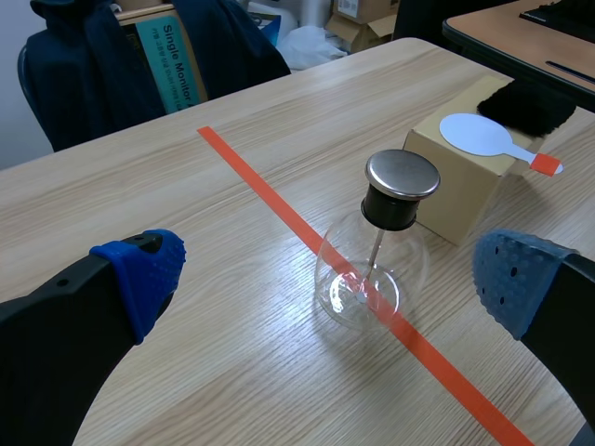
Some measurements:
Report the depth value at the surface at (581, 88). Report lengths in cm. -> 63.7 cm
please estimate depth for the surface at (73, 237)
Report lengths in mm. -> 392 mm
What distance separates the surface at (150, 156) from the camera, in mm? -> 485 mm
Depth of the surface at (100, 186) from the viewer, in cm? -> 44.6 cm
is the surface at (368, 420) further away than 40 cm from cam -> Nope
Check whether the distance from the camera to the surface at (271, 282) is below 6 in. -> Nope
